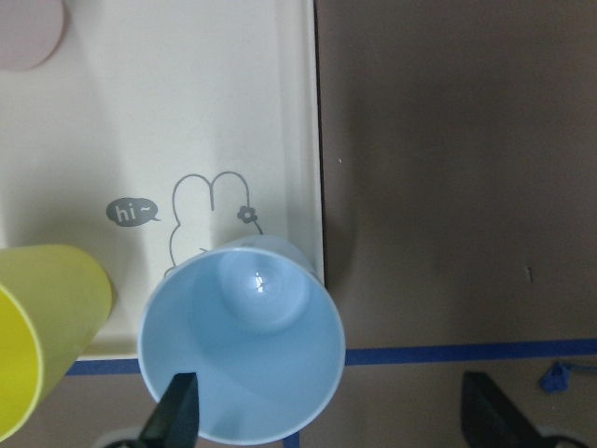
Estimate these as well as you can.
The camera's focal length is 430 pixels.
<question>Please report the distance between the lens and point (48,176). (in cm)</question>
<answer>Roughly 23.5 cm from the viewpoint.</answer>
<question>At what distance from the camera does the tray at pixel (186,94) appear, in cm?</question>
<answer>The depth is 22.7 cm.</answer>
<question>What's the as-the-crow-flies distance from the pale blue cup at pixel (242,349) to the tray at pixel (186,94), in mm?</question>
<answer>135 mm</answer>
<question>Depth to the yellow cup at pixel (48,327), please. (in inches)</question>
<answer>The yellow cup at pixel (48,327) sits about 6.7 in away.</answer>
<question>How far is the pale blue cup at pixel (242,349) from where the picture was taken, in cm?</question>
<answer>22.0 cm or so.</answer>
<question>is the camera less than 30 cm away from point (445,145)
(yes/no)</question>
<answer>yes</answer>
